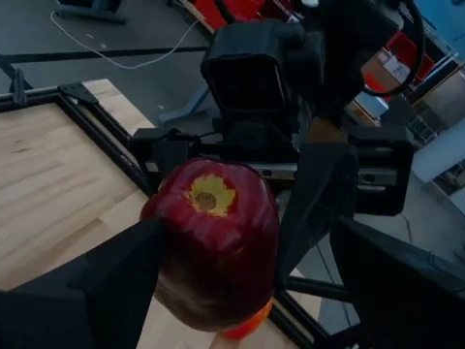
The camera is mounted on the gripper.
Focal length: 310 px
Q1. How far to the left or right of where the gripper is pointing is the red apple at (214, 206)? Report lengths in cm.
A1. Roughly 1.3 cm left.

Q2. How far to go forward till I'm level with the red apple at (214, 206)? Report lengths in cm.
A2. The red apple at (214, 206) is 0.6 cm ahead.

